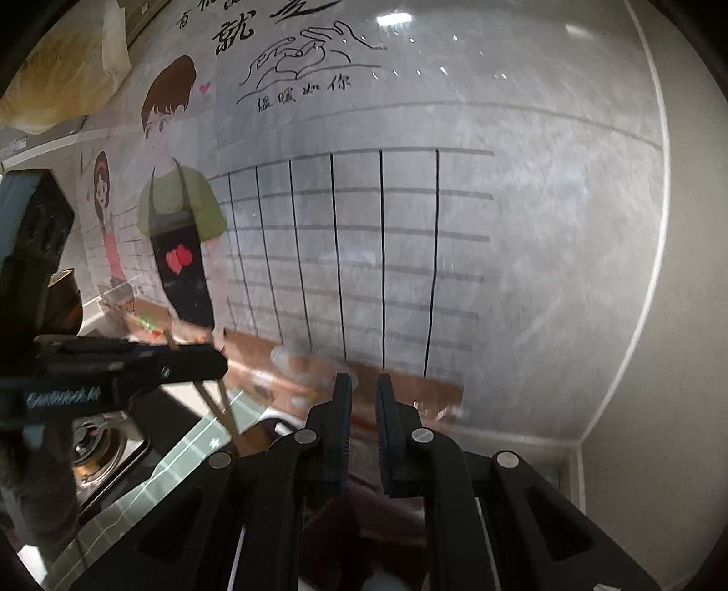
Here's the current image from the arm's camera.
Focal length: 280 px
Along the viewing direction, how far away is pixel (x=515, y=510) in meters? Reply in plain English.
The z-distance from the camera to pixel (x=515, y=510) is 0.05 m.
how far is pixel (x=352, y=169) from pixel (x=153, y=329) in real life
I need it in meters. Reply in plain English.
Measured point to point, pixel (x=153, y=329) and pixel (x=352, y=169) are 0.56 m apart.
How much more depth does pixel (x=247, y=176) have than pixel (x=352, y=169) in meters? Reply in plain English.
Depth-wise, pixel (x=247, y=176) exceeds pixel (x=352, y=169) by 0.04 m.
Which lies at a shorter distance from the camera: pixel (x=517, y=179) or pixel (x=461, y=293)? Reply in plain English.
Of pixel (x=517, y=179) and pixel (x=461, y=293), the camera is closer to pixel (x=517, y=179).
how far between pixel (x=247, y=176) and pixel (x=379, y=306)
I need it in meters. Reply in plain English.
distance from pixel (x=247, y=176) to pixel (x=379, y=306) is roughly 0.18 m
